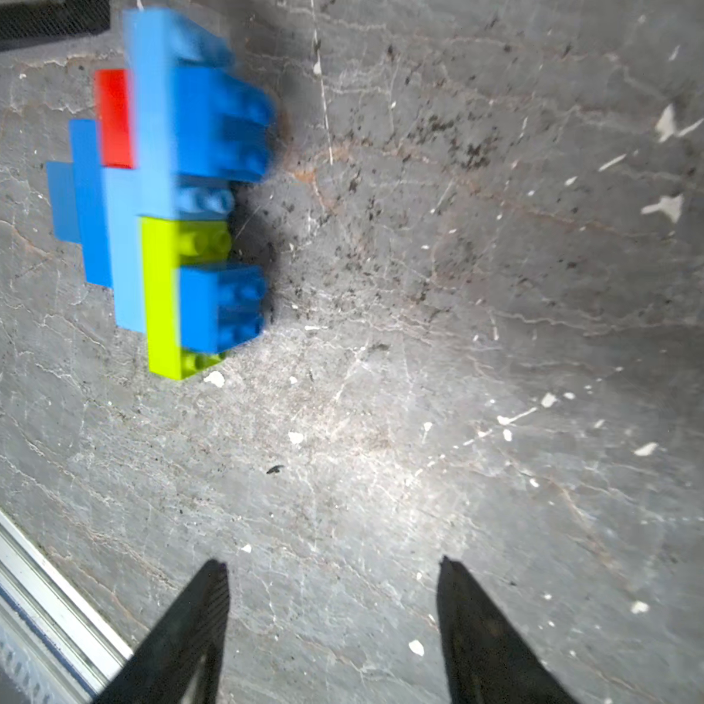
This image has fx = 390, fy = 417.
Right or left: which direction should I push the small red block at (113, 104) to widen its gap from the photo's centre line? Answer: left
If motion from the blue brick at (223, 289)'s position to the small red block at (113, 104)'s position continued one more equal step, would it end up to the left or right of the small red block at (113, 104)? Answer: left
